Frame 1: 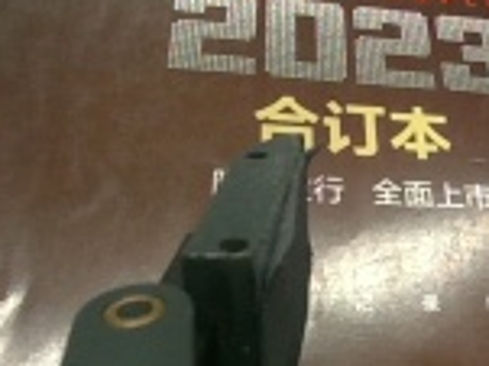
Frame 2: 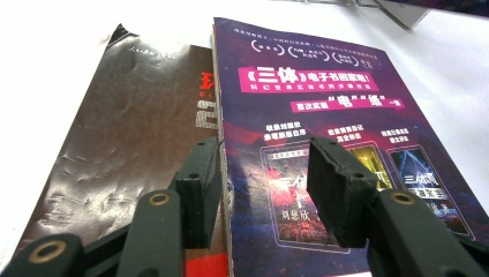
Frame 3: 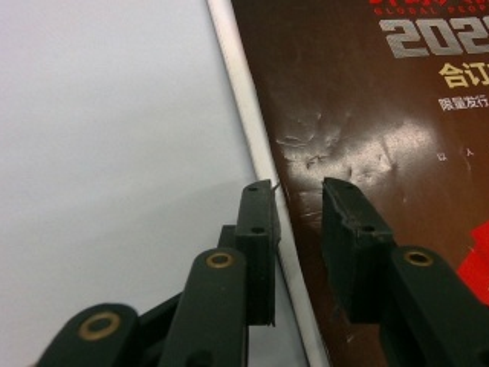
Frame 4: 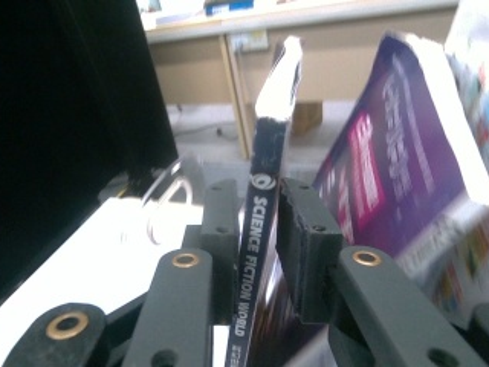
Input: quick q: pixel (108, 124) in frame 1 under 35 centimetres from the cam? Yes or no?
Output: yes
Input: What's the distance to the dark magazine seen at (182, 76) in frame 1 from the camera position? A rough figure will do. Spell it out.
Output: fifteen centimetres
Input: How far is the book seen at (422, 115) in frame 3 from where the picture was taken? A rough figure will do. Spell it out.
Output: thirteen centimetres
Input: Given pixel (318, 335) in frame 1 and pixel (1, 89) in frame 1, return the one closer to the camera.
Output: pixel (318, 335) in frame 1
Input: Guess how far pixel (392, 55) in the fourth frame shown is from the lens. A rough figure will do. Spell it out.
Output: twenty-three centimetres
